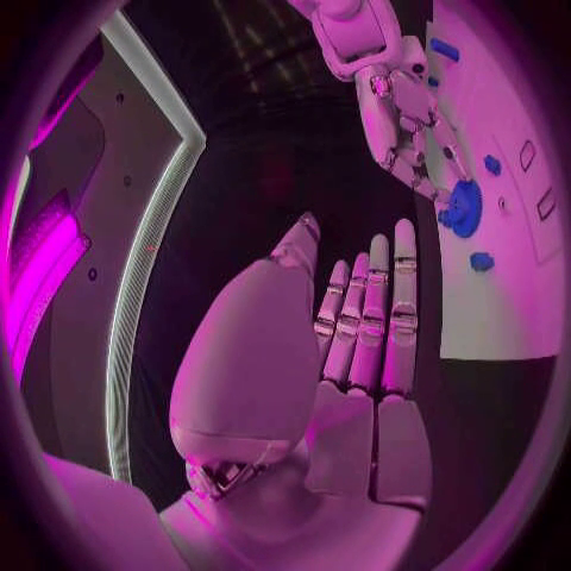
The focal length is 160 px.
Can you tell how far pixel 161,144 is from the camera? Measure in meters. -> 1.034 meters
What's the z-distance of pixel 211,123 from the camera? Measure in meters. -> 1.307 meters
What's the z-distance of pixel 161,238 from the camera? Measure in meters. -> 1.138 meters
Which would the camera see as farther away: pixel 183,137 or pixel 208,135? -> Pixel 208,135
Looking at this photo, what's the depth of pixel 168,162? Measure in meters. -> 1.144 meters
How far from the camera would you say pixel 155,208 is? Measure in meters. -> 1.089 meters
